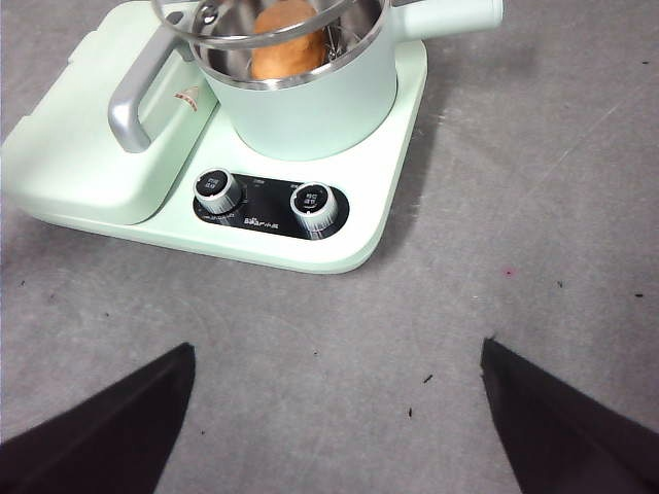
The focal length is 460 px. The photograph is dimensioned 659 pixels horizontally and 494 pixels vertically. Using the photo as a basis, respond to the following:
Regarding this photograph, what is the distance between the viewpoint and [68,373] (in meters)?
0.395

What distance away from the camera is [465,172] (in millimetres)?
420

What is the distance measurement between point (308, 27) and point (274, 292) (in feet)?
0.683

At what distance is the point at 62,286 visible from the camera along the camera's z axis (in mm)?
440

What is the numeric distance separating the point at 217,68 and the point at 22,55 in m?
0.493

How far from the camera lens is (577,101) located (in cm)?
43.6

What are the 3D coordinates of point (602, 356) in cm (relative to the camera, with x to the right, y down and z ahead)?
(18.4, 7.7, 32.4)

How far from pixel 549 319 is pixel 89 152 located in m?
0.393

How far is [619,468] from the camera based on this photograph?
0.231 feet

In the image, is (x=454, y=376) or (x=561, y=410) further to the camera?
(x=454, y=376)

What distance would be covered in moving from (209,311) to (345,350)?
12.5cm

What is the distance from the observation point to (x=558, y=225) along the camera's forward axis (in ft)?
1.241

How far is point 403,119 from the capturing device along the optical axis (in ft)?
1.288

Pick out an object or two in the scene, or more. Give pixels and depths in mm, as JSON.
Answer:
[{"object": "potato", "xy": [292, 44], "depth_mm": 341}]

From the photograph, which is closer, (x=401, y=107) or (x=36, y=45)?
(x=401, y=107)

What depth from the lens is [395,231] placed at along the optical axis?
0.404 metres

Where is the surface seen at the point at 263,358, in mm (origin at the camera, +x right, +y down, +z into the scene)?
(-59, 90, 369)

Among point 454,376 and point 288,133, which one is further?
point 288,133
